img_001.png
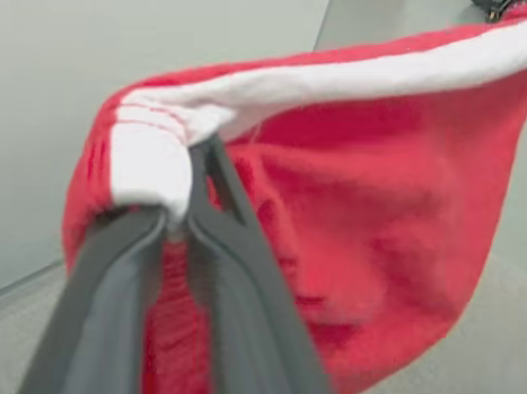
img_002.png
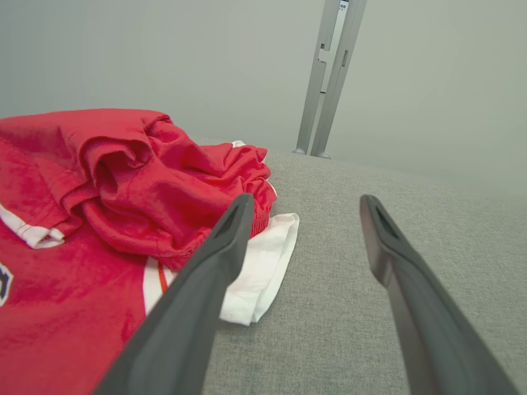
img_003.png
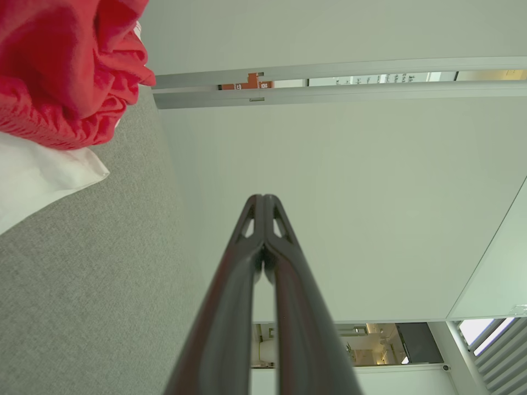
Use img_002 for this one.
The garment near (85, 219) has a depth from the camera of 20.8cm.
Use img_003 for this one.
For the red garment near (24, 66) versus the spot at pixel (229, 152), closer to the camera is the red garment near (24, 66).
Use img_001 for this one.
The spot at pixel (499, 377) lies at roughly 51.4cm from the camera.
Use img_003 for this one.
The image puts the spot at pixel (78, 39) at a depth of 10.9cm.
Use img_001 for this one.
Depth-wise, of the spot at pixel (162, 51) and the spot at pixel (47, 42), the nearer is the spot at pixel (47, 42).
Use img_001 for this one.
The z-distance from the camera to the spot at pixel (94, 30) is 62.0cm.
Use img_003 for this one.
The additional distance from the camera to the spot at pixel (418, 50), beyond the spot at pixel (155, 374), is 24.4cm.
